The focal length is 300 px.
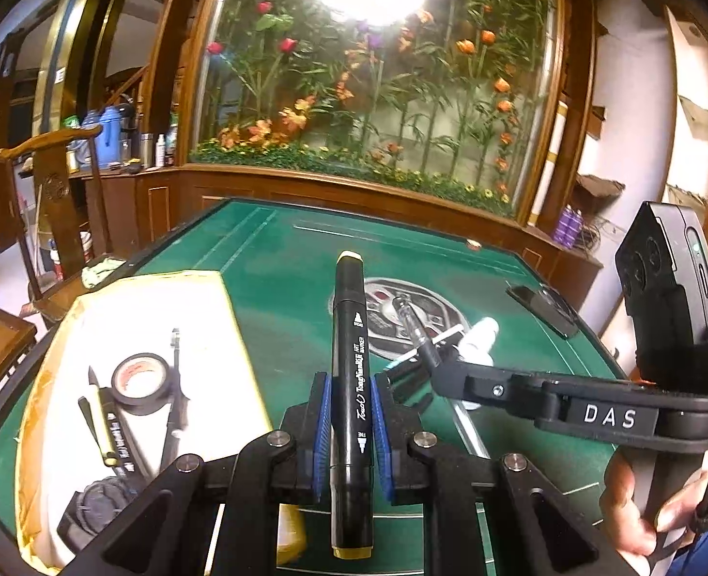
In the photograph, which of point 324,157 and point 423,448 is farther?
point 324,157

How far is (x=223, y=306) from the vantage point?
10.12 inches

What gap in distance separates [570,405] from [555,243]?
162.9cm

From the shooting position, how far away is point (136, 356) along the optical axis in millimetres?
210

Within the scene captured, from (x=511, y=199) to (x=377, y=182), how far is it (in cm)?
72.4

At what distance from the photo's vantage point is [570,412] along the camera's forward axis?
2.94 inches

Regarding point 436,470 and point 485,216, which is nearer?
point 436,470

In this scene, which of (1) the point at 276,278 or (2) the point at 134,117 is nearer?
(1) the point at 276,278

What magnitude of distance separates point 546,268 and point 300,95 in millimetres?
1501

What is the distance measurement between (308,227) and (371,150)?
90.6 centimetres

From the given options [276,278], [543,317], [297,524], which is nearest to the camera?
[297,524]

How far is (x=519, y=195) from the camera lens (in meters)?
1.37

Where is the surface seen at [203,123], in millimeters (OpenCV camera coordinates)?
(-753, -847, 1204)

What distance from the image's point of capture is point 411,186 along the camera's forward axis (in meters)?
1.36

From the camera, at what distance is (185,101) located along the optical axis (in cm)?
107.0

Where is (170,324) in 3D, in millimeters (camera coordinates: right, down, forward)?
(-181, 34, 252)

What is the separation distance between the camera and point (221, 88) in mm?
1124

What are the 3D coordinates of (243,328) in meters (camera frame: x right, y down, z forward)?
(-0.120, 0.044, 0.305)

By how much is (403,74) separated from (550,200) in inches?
41.37

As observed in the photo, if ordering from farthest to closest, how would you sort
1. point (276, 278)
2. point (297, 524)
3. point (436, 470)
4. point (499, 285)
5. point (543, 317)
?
point (499, 285) → point (543, 317) → point (276, 278) → point (297, 524) → point (436, 470)

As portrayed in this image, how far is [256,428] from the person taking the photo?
158mm

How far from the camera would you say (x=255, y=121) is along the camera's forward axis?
1.21m

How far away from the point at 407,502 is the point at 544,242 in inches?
64.35
